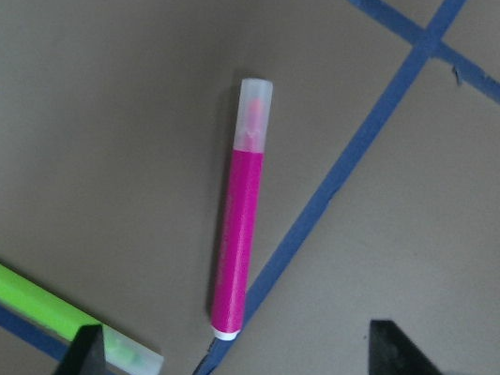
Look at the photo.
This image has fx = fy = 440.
### Estimate the camera's range to the pen at (228, 303).
Approx. 22 cm

### Okay, and how long is the pen at (228, 303)?
Approx. 13 cm

